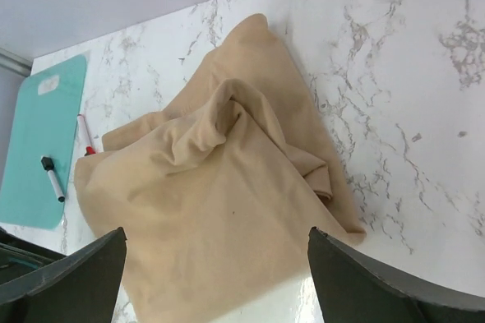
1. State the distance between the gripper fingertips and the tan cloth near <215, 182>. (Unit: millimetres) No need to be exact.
approximately 119 mm
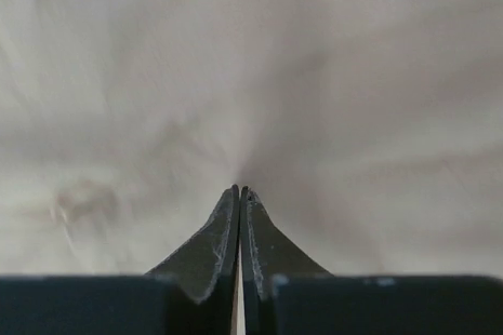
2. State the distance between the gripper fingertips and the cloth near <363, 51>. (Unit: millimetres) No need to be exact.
approximately 69 mm
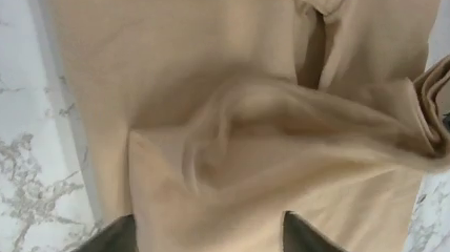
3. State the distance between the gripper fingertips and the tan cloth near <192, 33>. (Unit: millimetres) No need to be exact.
approximately 94 mm
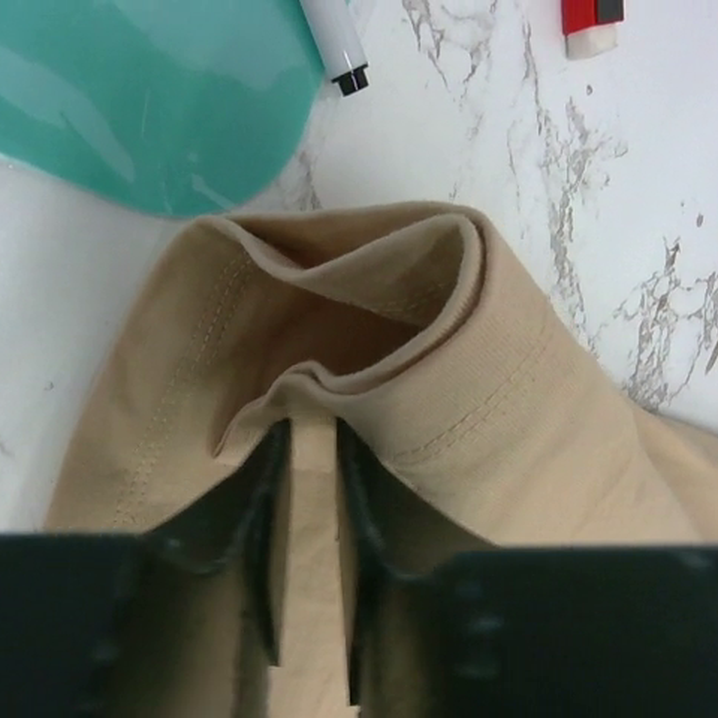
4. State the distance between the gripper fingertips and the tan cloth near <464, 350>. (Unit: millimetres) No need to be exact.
approximately 50 mm
